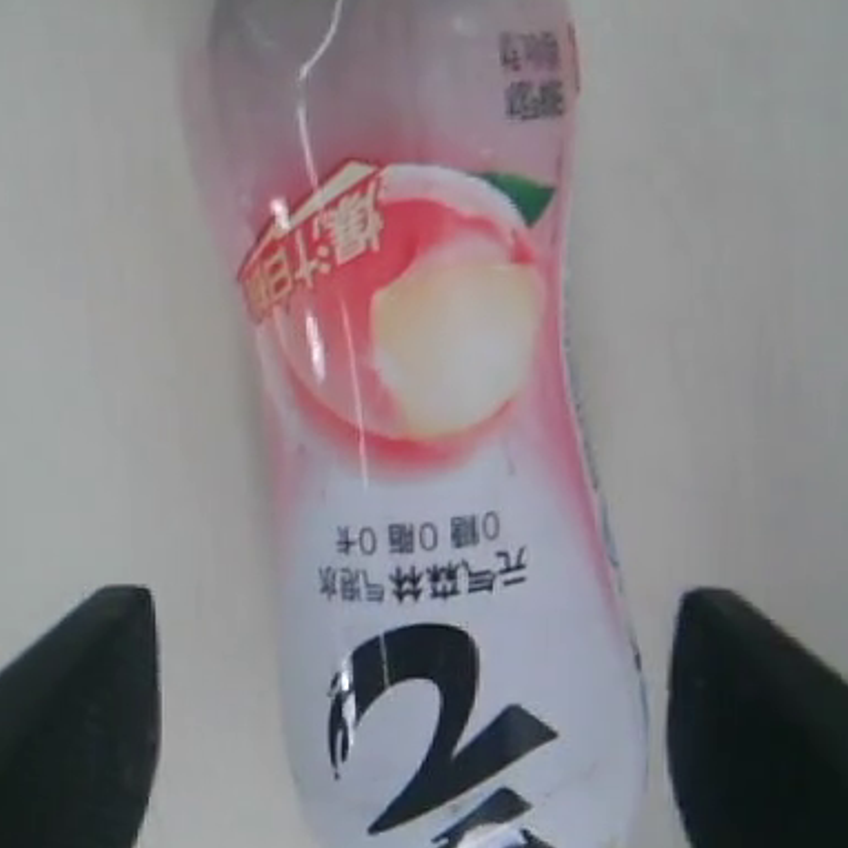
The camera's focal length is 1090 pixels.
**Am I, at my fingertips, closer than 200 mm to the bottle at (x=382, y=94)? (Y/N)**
Y

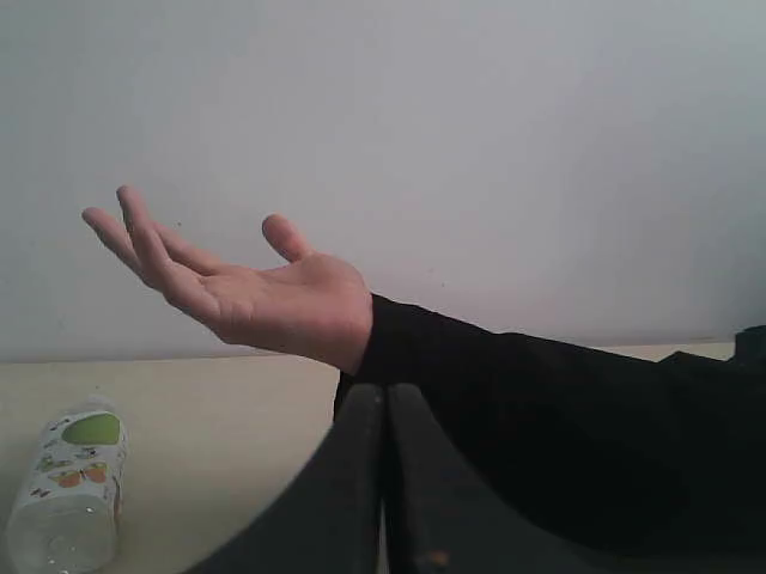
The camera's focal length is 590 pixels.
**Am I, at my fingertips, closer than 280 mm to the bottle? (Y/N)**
N

